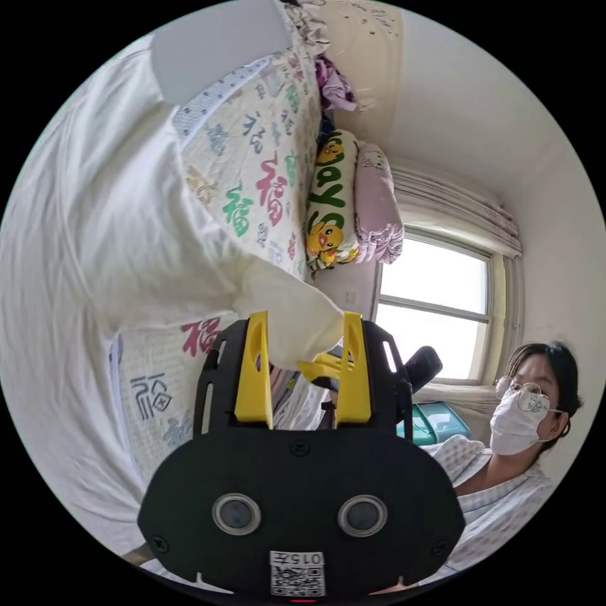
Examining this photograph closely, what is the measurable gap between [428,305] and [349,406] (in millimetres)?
1937

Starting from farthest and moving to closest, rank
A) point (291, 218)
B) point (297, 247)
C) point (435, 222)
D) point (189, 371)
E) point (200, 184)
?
point (435, 222) → point (297, 247) → point (291, 218) → point (189, 371) → point (200, 184)

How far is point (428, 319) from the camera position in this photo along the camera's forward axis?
61.43 inches

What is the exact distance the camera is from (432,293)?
1565mm

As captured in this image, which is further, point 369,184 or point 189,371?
point 369,184

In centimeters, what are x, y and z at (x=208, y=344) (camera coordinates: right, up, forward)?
(-18.7, -6.8, 30.7)

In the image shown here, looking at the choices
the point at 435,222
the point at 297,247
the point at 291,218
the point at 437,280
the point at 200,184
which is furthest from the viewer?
the point at 437,280

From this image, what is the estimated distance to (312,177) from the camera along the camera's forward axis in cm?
89.1

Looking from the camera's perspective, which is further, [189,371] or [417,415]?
[417,415]

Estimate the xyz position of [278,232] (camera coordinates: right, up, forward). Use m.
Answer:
(-0.096, 0.264, 0.571)

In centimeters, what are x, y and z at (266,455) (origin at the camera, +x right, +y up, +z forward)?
(-1.2, -4.5, 4.3)

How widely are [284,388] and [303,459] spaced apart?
1.299 feet

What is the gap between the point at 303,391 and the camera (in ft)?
1.32

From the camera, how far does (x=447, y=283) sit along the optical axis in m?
1.53

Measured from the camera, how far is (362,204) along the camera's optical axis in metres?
0.82

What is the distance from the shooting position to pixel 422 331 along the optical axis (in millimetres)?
1566

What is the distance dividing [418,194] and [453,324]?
137.1 centimetres

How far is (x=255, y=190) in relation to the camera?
0.37 metres

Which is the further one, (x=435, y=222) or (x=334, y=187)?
(x=435, y=222)

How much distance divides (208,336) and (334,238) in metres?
0.78

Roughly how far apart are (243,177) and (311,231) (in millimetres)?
649

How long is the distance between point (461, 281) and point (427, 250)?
0.54 metres

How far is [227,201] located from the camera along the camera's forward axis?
0.934 feet
